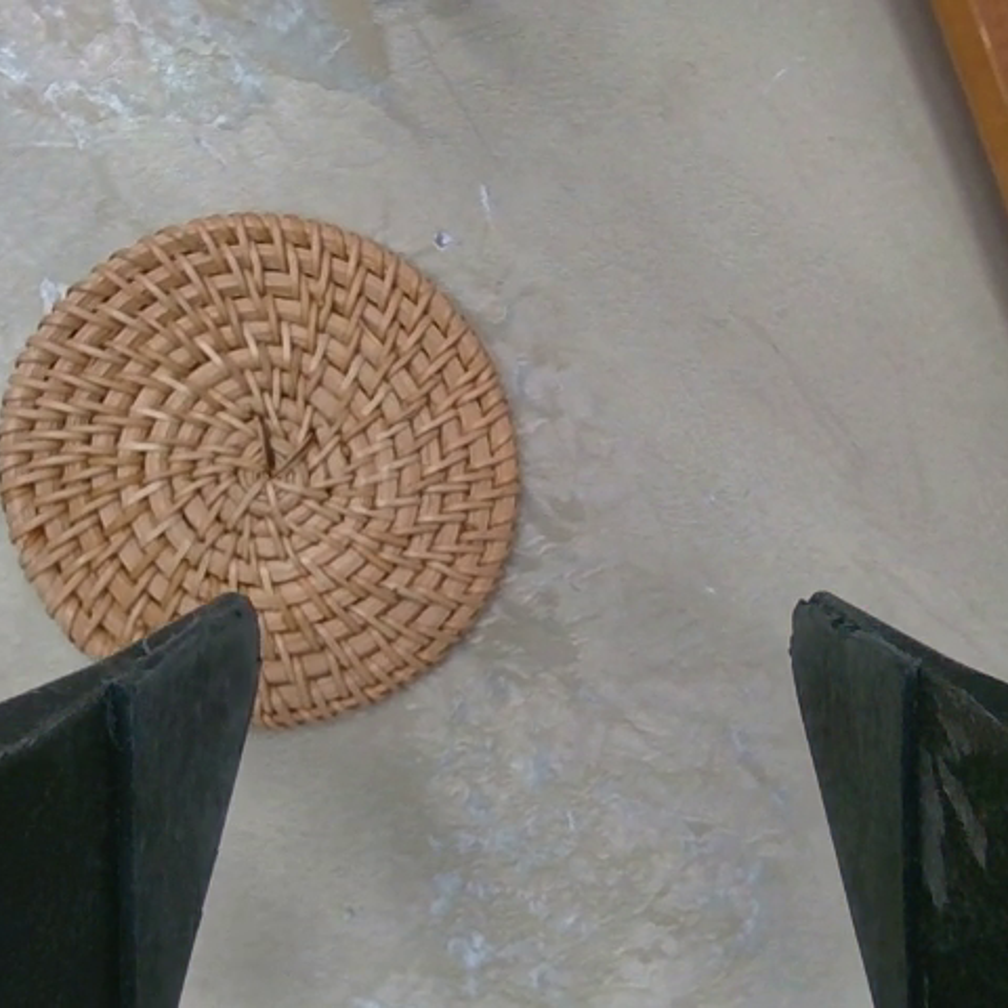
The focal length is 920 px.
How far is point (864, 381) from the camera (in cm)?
21.7
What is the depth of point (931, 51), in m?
0.22
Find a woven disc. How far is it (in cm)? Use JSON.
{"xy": [259, 439], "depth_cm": 17.7}
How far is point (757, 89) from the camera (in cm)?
20.9
